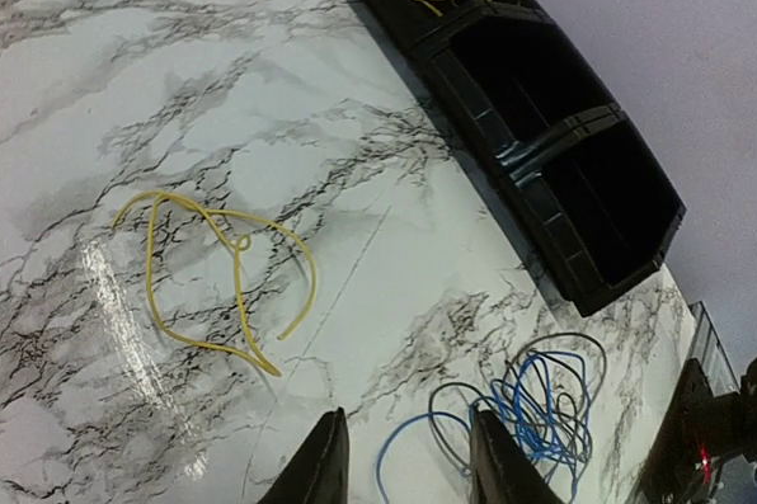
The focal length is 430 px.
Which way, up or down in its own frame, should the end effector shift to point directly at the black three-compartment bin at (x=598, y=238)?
down
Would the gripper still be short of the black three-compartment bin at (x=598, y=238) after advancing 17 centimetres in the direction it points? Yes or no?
yes
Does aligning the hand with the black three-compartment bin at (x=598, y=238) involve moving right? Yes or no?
yes
